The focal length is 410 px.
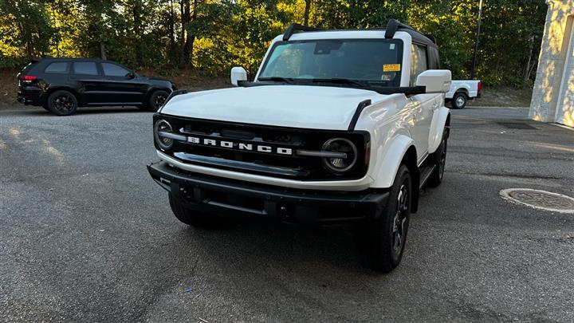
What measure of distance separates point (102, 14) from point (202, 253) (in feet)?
56.1

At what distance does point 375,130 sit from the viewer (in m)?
2.62

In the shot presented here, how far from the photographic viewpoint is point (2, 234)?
12.3 ft

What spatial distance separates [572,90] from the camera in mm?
12484

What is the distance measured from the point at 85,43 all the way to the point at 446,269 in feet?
63.2

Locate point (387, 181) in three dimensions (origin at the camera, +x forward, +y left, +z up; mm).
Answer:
(2682, -660, -131)

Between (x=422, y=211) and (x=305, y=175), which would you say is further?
(x=422, y=211)

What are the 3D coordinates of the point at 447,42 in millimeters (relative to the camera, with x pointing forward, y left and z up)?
(24344, -9617, 7112)

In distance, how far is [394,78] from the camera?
3803 mm

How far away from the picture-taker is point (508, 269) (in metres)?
3.27

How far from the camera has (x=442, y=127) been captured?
5211 mm

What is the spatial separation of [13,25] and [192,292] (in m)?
17.9

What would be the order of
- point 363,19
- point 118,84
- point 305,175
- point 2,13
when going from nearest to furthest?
point 305,175 < point 118,84 < point 2,13 < point 363,19

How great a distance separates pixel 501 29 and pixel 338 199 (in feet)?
97.8

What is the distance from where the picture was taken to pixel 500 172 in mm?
6645

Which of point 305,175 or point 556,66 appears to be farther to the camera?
point 556,66

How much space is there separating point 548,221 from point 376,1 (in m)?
15.6

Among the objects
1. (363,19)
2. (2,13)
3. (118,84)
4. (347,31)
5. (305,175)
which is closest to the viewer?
(305,175)

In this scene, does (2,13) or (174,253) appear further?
(2,13)

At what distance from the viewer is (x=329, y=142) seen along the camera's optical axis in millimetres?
2576

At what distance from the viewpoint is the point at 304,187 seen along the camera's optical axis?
8.60 feet

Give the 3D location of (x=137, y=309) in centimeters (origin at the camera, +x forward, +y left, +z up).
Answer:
(267, 98, -97)

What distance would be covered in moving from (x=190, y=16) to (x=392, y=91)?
1924cm
